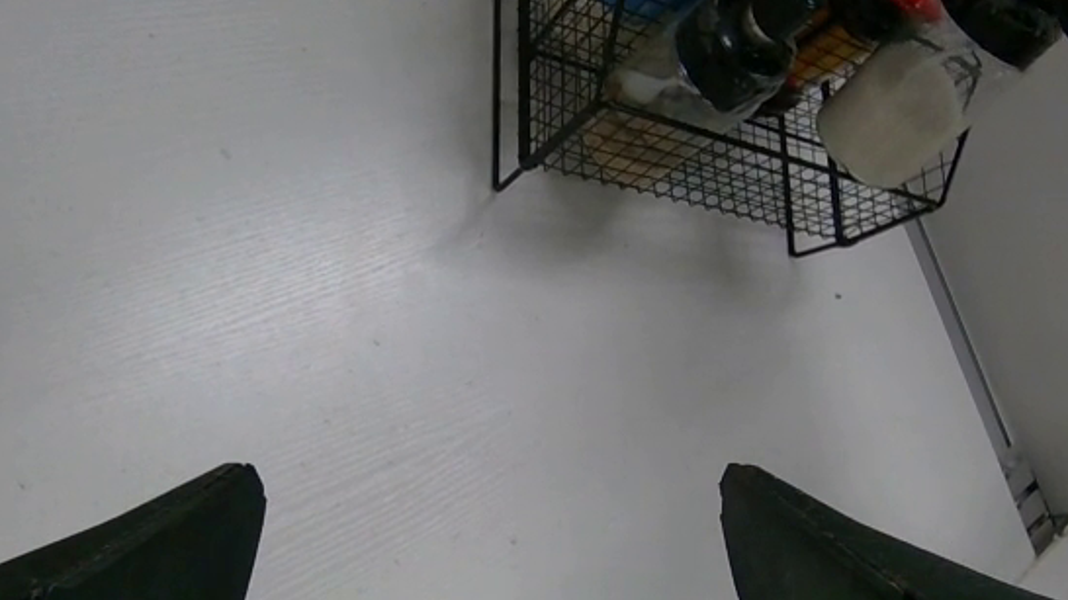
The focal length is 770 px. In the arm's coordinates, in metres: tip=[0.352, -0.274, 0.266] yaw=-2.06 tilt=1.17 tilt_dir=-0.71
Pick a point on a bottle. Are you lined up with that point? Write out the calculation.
Bottle: pixel (720, 61)
Spot straight below the gripper: (275, 536)
Gap right in the image ≈ 0.165 m
Gap up in the image ≈ 0.215 m
Image right, in the arm's axes = (cos(yaw), sin(yaw)) = (cos(-2.06), sin(-2.06)) = (-0.470, -0.883)
Image up, in the arm's axes = (-sin(yaw), cos(yaw)) = (0.883, -0.470)
Move = gap right * image right + gap up * image up = 0.165 * (-0.470, -0.883) + 0.215 * (0.883, -0.470) = (0.112, -0.247) m
Target = tip + move = (0.352, -0.274) + (0.112, -0.247) = (0.464, -0.521) m
Distance to move = sqrt(0.112^2 + (-0.247)^2) = 0.271 m
Lined up (within 0.02 m)? 0.271 >= 0.02, so no
